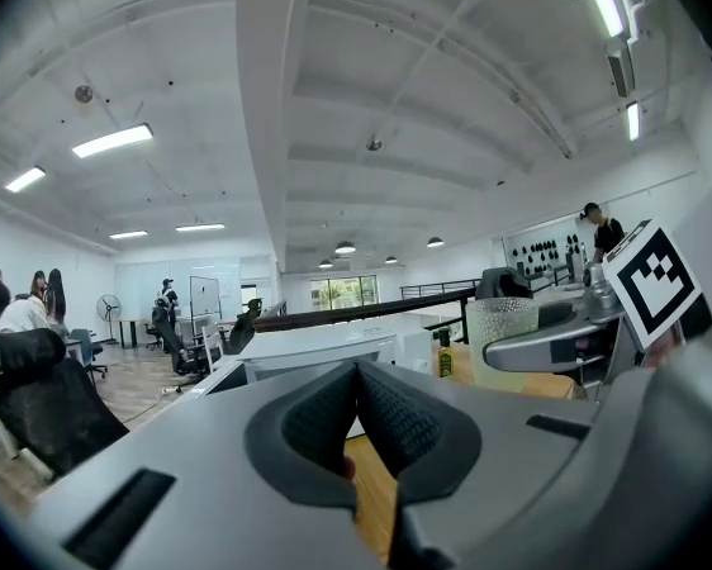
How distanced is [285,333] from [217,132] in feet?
12.205

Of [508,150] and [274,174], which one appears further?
[508,150]

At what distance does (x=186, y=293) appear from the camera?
4.771m

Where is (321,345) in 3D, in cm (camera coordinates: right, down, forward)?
(-8.1, 14.1, 43.7)

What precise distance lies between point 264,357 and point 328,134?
3.758 metres

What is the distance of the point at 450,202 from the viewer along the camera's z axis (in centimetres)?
604.7

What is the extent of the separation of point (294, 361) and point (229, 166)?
4543 mm

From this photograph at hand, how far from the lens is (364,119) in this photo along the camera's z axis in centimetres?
252.6

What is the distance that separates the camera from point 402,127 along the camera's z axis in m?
2.725

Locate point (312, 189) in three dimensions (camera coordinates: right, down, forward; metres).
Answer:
(-1.150, -2.495, 4.571)

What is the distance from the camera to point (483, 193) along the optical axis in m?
5.500

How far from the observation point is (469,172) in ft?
14.037

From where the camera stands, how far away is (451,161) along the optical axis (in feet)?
12.462

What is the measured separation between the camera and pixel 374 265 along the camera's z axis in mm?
8494

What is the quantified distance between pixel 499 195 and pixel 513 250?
2.458 meters

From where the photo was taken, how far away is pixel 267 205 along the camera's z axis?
2138 mm

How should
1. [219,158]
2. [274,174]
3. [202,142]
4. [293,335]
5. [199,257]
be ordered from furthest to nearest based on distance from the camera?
1. [199,257]
2. [219,158]
3. [202,142]
4. [274,174]
5. [293,335]

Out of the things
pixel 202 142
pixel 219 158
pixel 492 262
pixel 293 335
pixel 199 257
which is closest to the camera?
pixel 293 335

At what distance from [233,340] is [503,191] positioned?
8379 millimetres

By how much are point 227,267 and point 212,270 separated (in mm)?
502

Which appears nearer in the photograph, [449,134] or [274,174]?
[274,174]

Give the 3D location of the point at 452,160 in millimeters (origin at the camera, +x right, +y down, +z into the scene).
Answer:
(2346, -2968, 3755)

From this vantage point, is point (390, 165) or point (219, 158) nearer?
point (219, 158)
